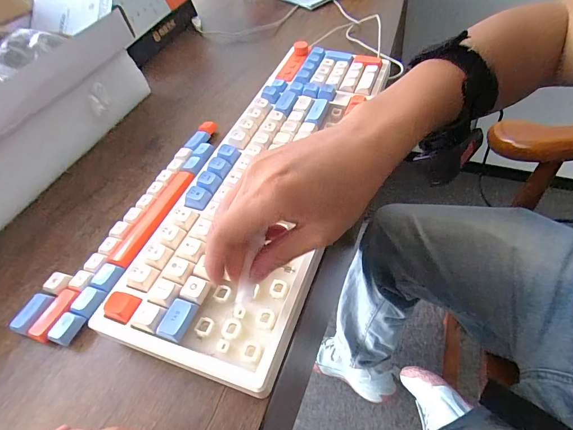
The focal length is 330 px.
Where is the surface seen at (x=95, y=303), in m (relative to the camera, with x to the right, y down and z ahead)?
(-0.152, 0.071, 0.281)

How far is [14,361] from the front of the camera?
0.27 meters

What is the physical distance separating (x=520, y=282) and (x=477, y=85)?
29.6 centimetres

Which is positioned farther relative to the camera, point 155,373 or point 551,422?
point 551,422

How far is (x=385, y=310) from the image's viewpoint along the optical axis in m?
0.66

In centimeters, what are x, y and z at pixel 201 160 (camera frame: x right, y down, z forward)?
(-9.1, -6.0, 36.8)

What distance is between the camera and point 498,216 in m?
0.47

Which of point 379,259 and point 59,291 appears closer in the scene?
point 59,291

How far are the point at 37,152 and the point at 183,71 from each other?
0.25 meters

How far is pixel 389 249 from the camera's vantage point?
0.58 meters

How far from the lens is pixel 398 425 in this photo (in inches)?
31.81

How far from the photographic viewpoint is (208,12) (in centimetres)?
71.0

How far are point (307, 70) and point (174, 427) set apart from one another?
382 millimetres

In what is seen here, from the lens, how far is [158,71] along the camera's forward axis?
0.53 m

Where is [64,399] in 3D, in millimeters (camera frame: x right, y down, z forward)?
(-156, 131, 249)

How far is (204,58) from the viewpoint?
0.55 meters

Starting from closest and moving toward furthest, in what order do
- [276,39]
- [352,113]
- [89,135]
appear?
[352,113] < [89,135] < [276,39]

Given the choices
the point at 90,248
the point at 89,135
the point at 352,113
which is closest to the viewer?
the point at 352,113

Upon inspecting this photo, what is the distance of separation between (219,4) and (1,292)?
0.68m

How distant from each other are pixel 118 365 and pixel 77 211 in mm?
186

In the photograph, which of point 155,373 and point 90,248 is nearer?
point 155,373

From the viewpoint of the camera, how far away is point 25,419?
9.68 inches

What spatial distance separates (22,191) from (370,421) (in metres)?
0.87
